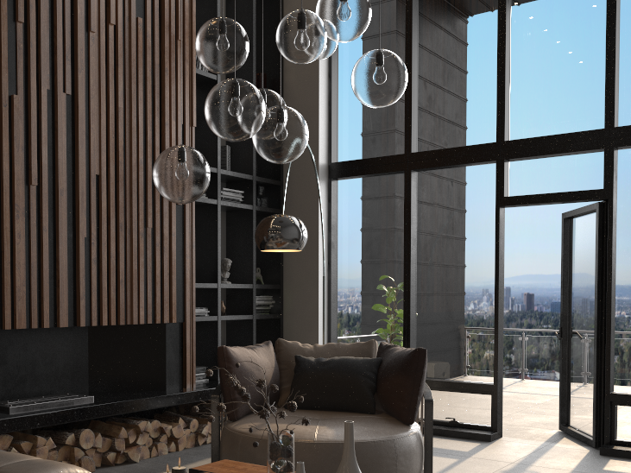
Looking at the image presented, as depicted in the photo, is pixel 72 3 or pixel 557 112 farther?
pixel 557 112

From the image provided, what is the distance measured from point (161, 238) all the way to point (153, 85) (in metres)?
1.18

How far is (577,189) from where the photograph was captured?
20.7 ft

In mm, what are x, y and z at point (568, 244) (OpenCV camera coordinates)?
(2249, 86, 6933)

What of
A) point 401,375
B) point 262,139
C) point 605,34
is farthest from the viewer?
point 605,34

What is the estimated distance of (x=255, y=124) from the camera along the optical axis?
295 centimetres

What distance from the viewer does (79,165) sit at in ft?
17.3

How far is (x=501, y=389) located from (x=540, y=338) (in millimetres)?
4764

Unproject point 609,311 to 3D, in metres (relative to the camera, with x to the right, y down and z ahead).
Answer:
(2.28, 0.59, 5.99)

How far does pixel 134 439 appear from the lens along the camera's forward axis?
5348 mm

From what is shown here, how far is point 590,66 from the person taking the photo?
6340mm

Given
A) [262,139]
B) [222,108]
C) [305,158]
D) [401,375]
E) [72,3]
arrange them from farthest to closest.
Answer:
1. [305,158]
2. [72,3]
3. [401,375]
4. [262,139]
5. [222,108]

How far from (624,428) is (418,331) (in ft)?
6.26

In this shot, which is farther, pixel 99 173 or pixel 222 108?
pixel 99 173

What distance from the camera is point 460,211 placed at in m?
6.85

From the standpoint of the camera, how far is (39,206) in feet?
16.5

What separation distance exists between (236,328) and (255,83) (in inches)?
91.6

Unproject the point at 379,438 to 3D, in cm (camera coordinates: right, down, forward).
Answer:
(39, 121, 446)

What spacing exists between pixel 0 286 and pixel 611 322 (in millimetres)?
4507

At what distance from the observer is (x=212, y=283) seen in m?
6.66

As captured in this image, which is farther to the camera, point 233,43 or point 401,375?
point 401,375

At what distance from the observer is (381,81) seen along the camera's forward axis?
3.19 meters

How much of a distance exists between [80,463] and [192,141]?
275cm
